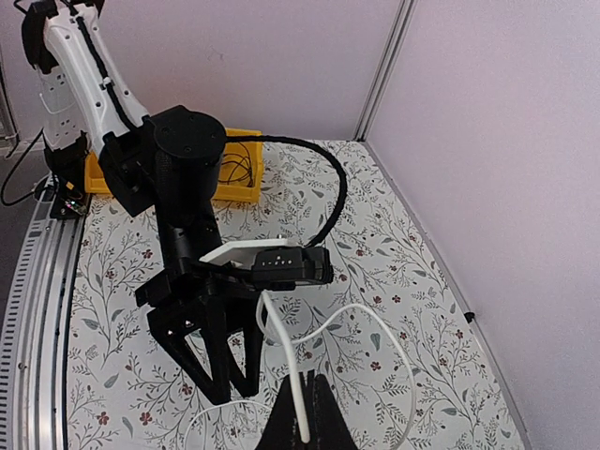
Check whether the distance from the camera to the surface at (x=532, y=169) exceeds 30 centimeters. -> Yes.
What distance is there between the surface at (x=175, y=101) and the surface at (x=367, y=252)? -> 59.3 centimeters.
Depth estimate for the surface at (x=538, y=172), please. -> 42.7 centimeters.
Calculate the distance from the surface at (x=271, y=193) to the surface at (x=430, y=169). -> 36.8 centimeters.
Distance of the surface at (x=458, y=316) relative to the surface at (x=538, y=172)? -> 30.8 centimeters.
